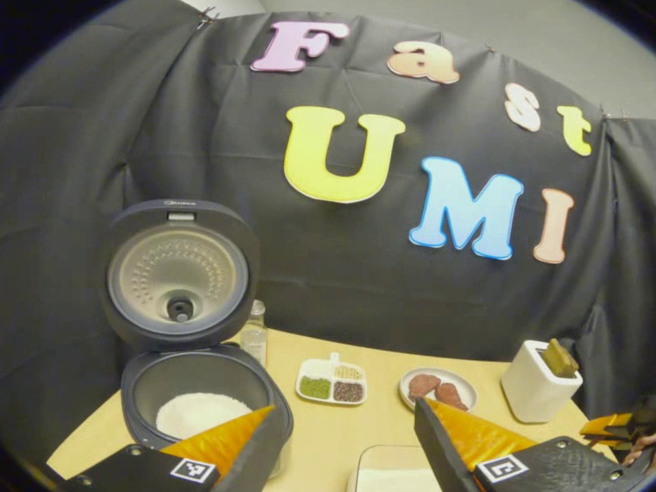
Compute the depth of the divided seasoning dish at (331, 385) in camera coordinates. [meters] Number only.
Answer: 0.545
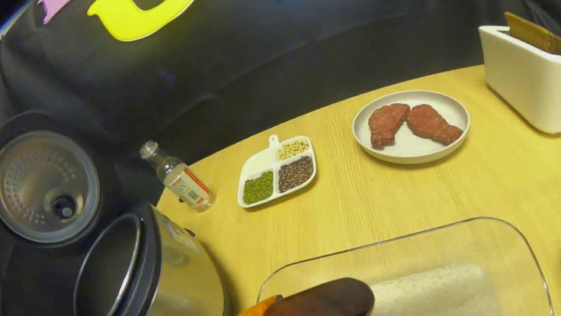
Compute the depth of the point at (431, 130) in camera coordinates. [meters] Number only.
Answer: 0.357
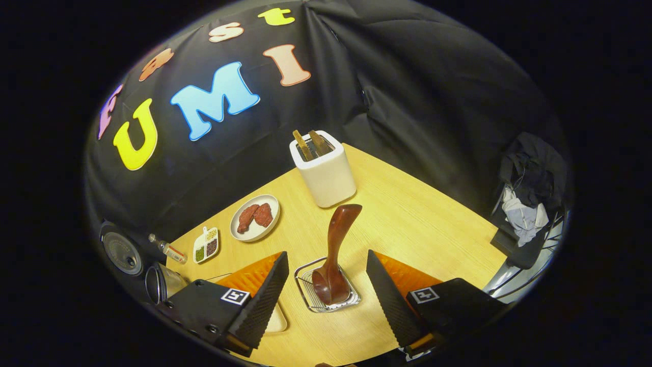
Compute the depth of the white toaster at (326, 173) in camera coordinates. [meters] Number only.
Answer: 0.381
